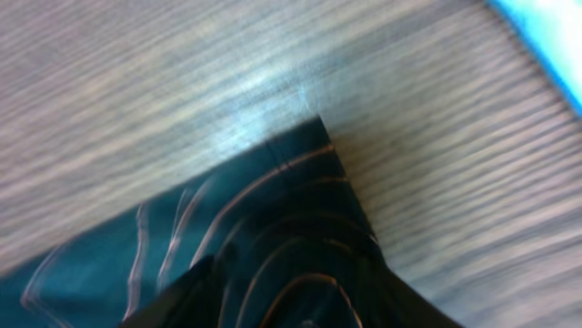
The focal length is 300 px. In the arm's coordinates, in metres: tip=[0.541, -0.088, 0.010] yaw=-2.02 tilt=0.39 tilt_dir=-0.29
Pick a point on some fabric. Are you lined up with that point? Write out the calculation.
Fabric: pixel (253, 238)
Where the gripper would land: (290, 256)
Gap right in the image ≈ -0.014 m
Gap up in the image ≈ 0.006 m
Image right, in the arm's axes = (cos(yaw), sin(yaw)) = (cos(-2.02), sin(-2.02)) = (-0.434, -0.901)
Image up, in the arm's axes = (-sin(yaw), cos(yaw)) = (0.901, -0.434)
Move = gap right * image right + gap up * image up = -0.014 * (-0.434, -0.901) + 0.006 * (0.901, -0.434) = (0.011, 0.010) m
New position = tip + move = (0.541, -0.088) + (0.011, 0.010) = (0.552, -0.078) m
Distance to move = sqrt(0.011^2 + 0.010^2) = 0.015 m
Lined up (within 0.02 m)? 0.015 < 0.02, so yes
